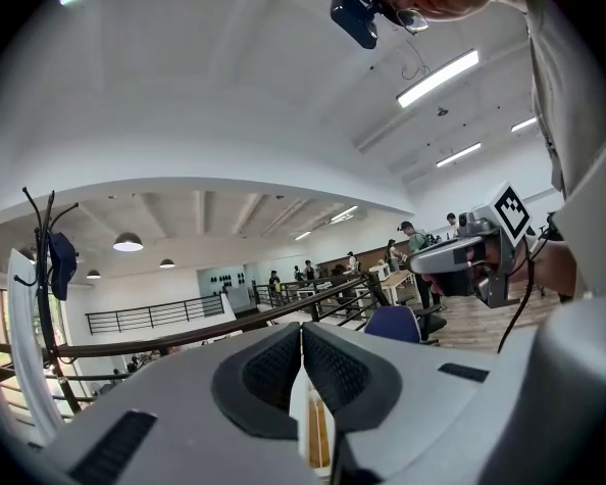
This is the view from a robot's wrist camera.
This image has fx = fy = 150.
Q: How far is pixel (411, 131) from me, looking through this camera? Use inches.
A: Approximately 95.6 inches.
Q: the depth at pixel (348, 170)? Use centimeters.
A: Around 229.8 centimeters.
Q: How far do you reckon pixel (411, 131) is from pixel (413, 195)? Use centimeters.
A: Looks like 232.1 centimeters.
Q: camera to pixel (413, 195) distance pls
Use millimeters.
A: Estimated at 4198 millimeters.
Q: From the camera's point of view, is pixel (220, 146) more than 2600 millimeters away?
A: no
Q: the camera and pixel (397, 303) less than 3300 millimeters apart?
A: yes
